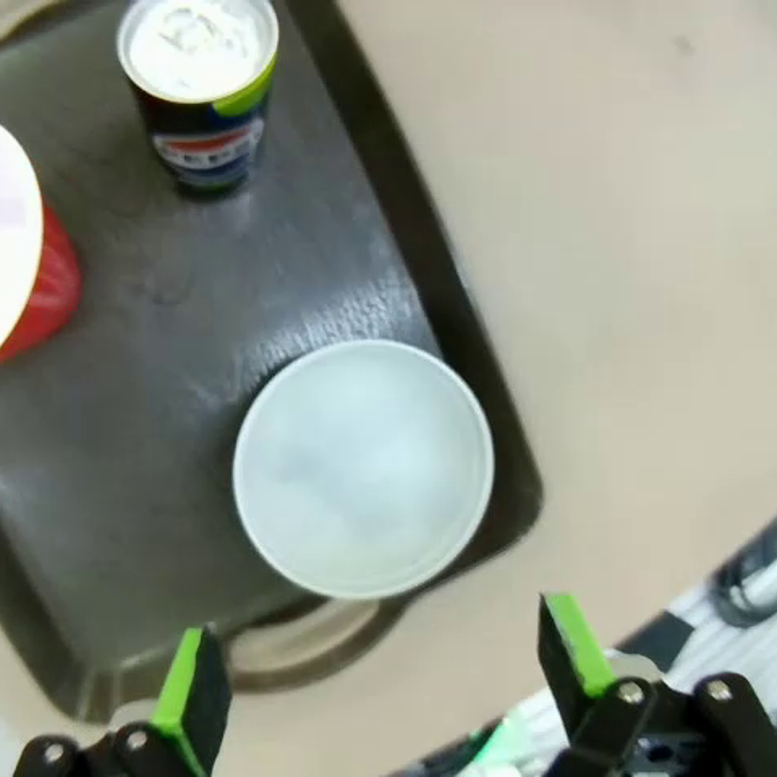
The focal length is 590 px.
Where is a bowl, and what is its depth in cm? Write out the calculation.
Pixel: (365, 470)
Endpoints: (362, 340), (362, 599)
Span in the image = 599 - 340 = 259 px
Physical span ≈ 12.2 cm
Distance = focal length × physical span / span in the image = 590 × 12.2 / 259 = 27.8 cm
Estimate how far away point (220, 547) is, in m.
0.302
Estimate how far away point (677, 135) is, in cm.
32.6
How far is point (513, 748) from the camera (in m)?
0.540
